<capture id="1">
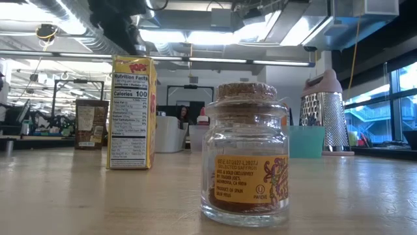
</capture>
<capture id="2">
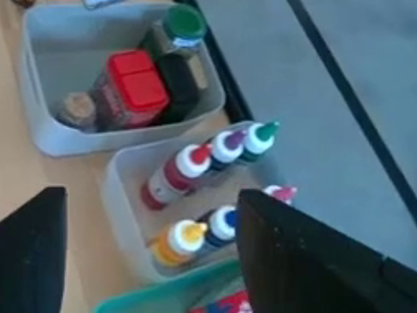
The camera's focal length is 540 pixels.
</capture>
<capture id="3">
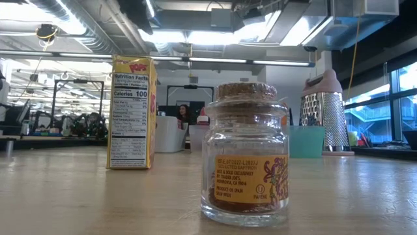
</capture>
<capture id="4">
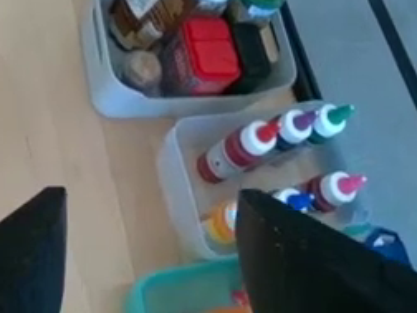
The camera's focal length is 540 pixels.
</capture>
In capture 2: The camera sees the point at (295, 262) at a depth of 8.5 centimeters.
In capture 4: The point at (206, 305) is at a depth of 50.2 centimeters.
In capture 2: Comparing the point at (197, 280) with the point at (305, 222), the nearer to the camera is the point at (305, 222).
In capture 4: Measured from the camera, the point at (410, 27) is 214.6 centimeters away.
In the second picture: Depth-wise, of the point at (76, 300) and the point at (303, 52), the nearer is the point at (76, 300).
